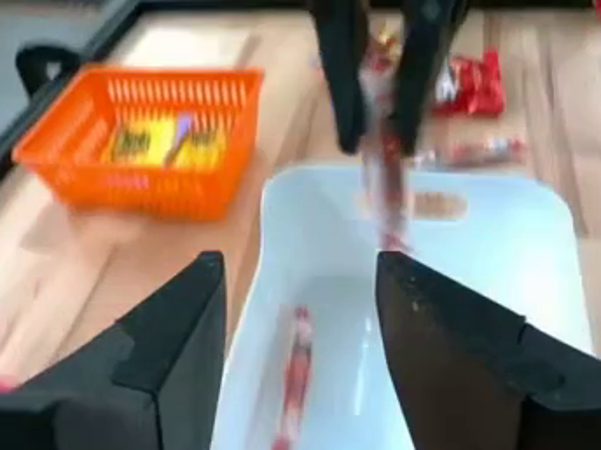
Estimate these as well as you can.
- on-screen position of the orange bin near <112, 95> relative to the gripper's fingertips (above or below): above
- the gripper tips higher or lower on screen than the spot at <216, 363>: higher
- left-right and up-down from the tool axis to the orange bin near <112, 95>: left by 12.4 cm / down by 4.0 cm
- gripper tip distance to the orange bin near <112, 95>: 38.1 cm
